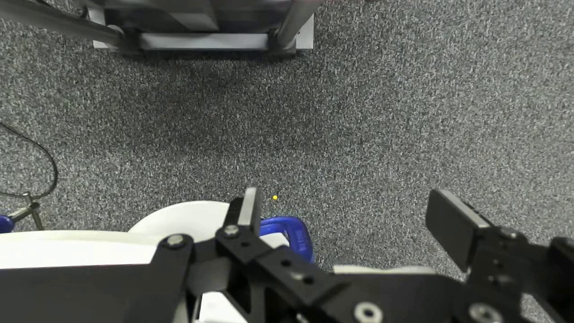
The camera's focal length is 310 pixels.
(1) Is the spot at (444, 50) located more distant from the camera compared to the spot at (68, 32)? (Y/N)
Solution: Y.
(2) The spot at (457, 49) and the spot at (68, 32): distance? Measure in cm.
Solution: 105.8
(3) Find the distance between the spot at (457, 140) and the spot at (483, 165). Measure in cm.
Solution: 14.2
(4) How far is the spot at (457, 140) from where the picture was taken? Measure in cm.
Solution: 106.3
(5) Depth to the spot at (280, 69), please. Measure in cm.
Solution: 96.3
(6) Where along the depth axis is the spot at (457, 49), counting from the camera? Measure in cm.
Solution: 98.7
